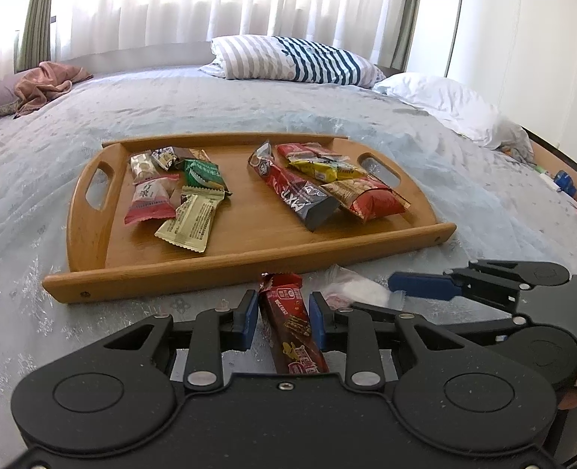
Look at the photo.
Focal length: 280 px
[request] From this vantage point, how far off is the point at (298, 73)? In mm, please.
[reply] The point at (298, 73) sits about 1099 millimeters away.
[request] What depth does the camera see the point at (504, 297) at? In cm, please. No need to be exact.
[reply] 14 centimeters or so.
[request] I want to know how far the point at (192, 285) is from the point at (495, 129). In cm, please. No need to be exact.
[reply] I'd say 113 centimeters.
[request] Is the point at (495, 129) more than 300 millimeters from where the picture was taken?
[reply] yes
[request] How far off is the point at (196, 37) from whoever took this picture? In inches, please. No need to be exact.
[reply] I'd say 48 inches.
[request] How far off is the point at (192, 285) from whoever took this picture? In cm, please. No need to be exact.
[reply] About 18 centimeters from the camera.
